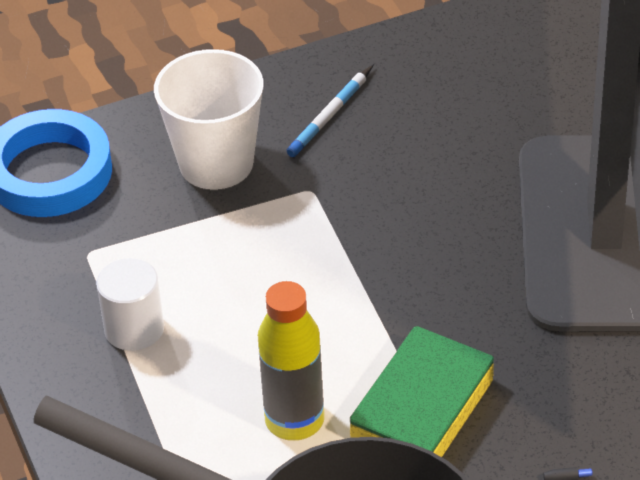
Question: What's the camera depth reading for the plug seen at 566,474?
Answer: 1.63 metres.

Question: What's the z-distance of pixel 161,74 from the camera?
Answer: 1.83 metres.

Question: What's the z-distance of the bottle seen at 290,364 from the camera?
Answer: 1.61 metres.

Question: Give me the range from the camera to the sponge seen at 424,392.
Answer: 1.66 metres.

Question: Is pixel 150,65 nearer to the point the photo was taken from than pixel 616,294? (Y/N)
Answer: N.

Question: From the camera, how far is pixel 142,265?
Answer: 1.72 metres.

